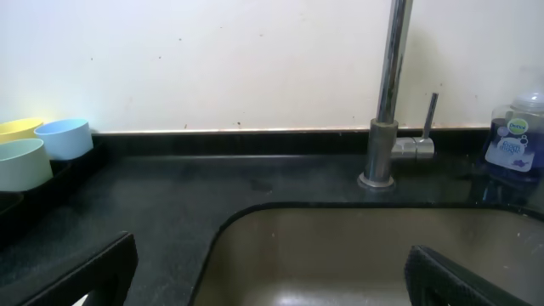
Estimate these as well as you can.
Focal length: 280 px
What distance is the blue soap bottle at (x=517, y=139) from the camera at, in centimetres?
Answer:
About 42.1 centimetres.
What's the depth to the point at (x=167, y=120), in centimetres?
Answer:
About 51.8 centimetres.
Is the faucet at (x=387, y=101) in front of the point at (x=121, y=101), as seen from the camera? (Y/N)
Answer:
Y.
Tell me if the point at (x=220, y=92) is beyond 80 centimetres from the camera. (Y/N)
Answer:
N.
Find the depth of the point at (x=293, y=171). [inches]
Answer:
About 18.9 inches.
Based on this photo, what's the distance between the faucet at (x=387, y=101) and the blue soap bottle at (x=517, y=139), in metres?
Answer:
About 0.226 metres.
